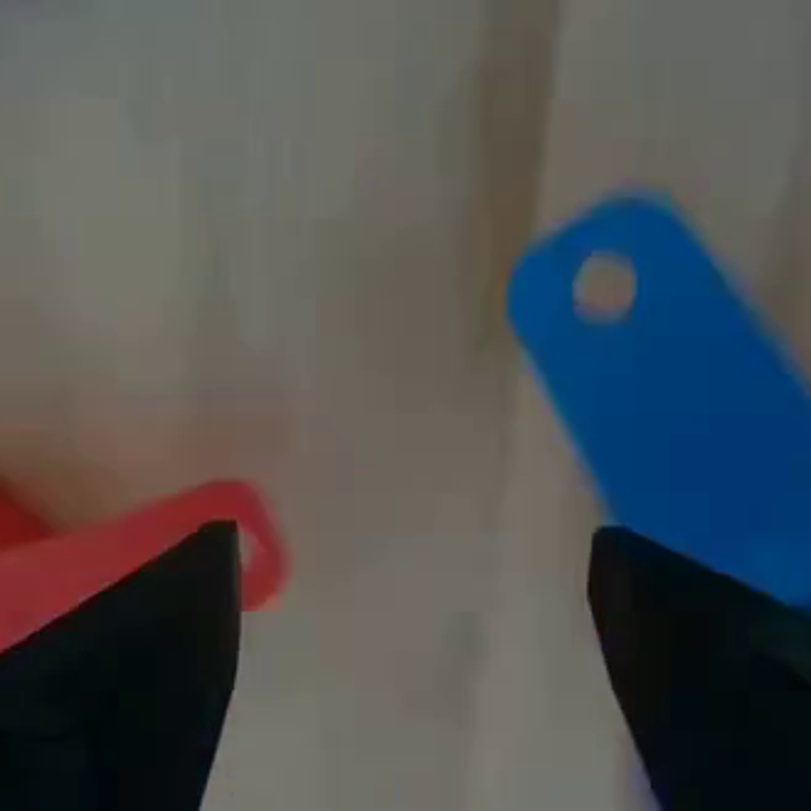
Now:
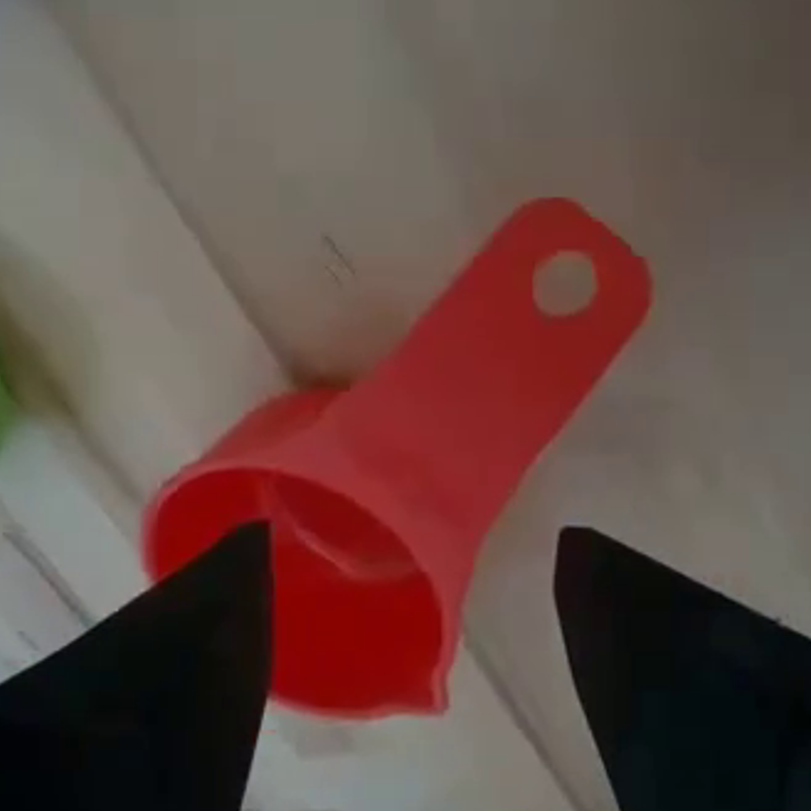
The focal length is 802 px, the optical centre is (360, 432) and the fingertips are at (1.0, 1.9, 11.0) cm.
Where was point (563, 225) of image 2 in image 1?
[239, 495]
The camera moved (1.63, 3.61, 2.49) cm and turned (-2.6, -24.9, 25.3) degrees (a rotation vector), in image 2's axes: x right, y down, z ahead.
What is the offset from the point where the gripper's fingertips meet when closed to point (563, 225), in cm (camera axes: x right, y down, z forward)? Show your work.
In image 1: (239, 495)
Lens distortion: small
Corrected for the turn = (239, 495) rotated by (2.6, 24.9, -25.3) degrees = (615, 429)
Parallax in y = 429 − 225 = 204 px
Pixels from centre = 429 − 432 = -3 px
Depth = (focal length × move down − pixels from centre × move ahead) / parallax = (802 × 3.61 − (-3) × 2.49) / 204 = (2895.22 − (-7.47)) / 204 = 2902.69 / 204 = 14.2 cm
Right of the camera = (x − centre x) × depth / focal length = (563 − 360) × 14.2 / 802 = 3.6 cm
Down from the camera = (y − centre y) × depth / focal length = (225 − 432) × 14.2 / 802 = -3.7 cm
From the fingertips = (right, down, depth) − fingertips = (3.6, -3.7, 14.2) − (1.0, 1.9, 11.0) = (2.6, -5.6, 3.2) cm
Between the fingers? no
